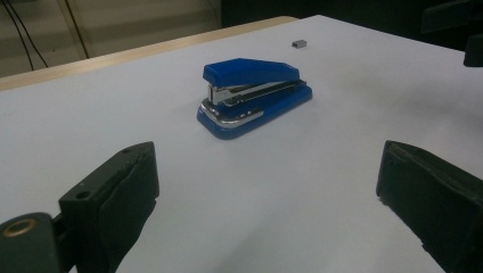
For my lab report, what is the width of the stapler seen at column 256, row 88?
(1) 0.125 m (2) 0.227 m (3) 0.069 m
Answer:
3
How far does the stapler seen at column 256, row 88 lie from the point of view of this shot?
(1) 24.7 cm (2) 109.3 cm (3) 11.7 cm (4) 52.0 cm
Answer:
1
